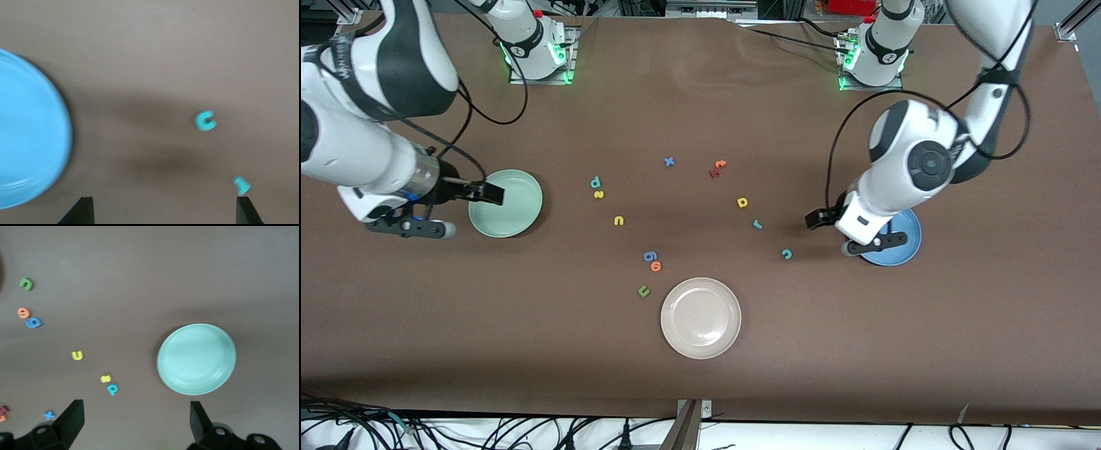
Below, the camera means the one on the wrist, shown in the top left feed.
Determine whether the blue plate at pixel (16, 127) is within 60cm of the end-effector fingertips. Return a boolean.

True

